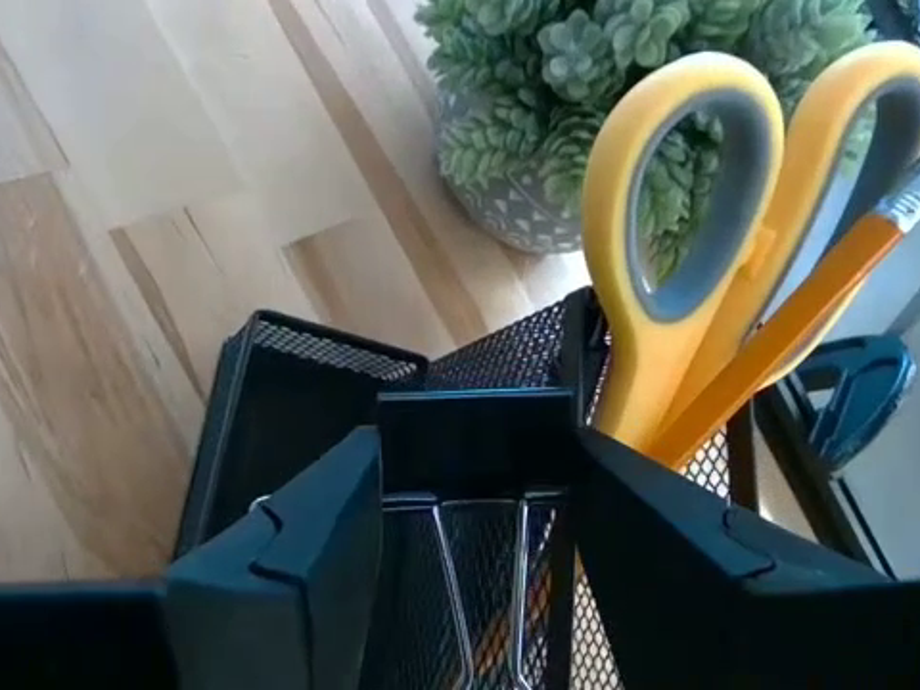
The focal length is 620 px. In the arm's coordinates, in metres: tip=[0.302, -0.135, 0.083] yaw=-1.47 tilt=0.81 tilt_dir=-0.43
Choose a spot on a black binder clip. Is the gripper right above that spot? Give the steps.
Black binder clip: pixel (474, 445)
Going straight down, the gripper lands at: (484, 450)
Offset right in the image ≈ -0.006 m
Offset up in the image ≈ 0.000 m
Image right, in the arm's axes = (cos(yaw), sin(yaw)) = (cos(-1.47), sin(-1.47)) = (0.101, -0.995)
Image up, in the arm's axes = (-sin(yaw), cos(yaw)) = (0.995, 0.101)
Move = offset right × image right + offset up × image up = -0.006 × (0.101, -0.995) + 0.000 × (0.995, 0.101) = (-0.001, 0.006) m
Goal = tip + move = (0.302, -0.135) + (-0.001, 0.006) = (0.301, -0.129) m
Length of the move = √((-0.001)² + 0.006²) = 0.006 m
Lined up (within 0.02 m)? 0.006 < 0.02, so yes
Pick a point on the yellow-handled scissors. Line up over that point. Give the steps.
Yellow-handled scissors: pixel (719, 211)
Going straight down, the gripper lands at: (484, 450)
Offset right in the image ≈ 0.037 m
Offset up in the image ≈ 0.044 m
Image right, in the arm's axes = (cos(yaw), sin(yaw)) = (cos(-1.47), sin(-1.47)) = (0.101, -0.995)
Image up, in the arm's axes = (-sin(yaw), cos(yaw)) = (0.995, 0.101)
Move = offset right × image right + offset up × image up = 0.037 × (0.101, -0.995) + 0.044 × (0.995, 0.101) = (0.048, -0.032) m
Goal = tip + move = (0.302, -0.135) + (0.048, -0.032) = (0.350, -0.167) m
Length of the move = √(0.048² + (-0.032)²) = 0.058 m
Lined up before the move (within 0.02 m)? 0.058 ≥ 0.02, so no
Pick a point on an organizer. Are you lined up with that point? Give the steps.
Organizer: pixel (301, 391)
Going straight down, the gripper lands at: (484, 450)
Offset right in the image ≈ -0.006 m
Offset up in the image ≈ 0.030 m
Image right, in the arm's axes = (cos(yaw), sin(yaw)) = (cos(-1.47), sin(-1.47)) = (0.101, -0.995)
Image up, in the arm's axes = (-sin(yaw), cos(yaw)) = (0.995, 0.101)
Move = offset right × image right + offset up × image up = -0.006 × (0.101, -0.995) + 0.030 × (0.995, 0.101) = (0.029, 0.009) m
Goal = tip + move = (0.302, -0.135) + (0.029, 0.009) = (0.331, -0.126) m
Length of the move = √(0.029² + 0.009²) = 0.030 m
Lined up (within 0.02 m)? 0.030 ≥ 0.02, so no
